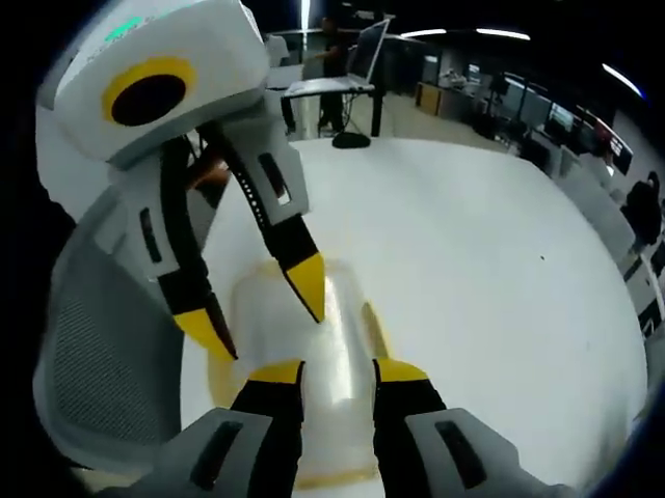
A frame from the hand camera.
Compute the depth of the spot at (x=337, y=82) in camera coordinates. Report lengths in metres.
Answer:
0.597 m
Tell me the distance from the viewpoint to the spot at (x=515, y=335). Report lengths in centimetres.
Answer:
20.1 cm
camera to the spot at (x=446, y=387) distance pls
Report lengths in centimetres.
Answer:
17.6 cm
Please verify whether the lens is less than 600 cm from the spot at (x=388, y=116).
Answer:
Yes
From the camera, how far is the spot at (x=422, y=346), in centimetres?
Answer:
20.9 cm
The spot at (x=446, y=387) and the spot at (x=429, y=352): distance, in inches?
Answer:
1.8 in
